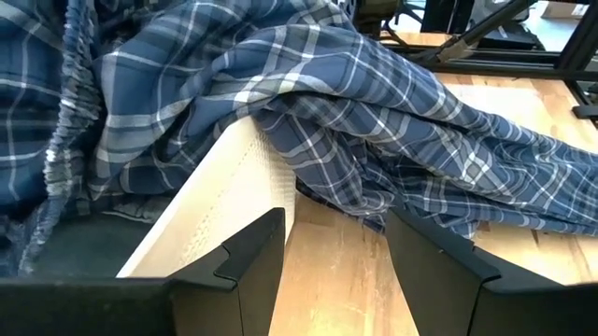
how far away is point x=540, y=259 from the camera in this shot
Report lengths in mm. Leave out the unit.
332
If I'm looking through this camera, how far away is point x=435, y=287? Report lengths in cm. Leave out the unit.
7.1
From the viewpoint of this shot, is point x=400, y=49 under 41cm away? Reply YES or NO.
NO
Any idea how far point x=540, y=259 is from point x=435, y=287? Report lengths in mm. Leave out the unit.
358
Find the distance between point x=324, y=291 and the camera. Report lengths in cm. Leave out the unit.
32.5
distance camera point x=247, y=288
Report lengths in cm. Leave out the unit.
6.4
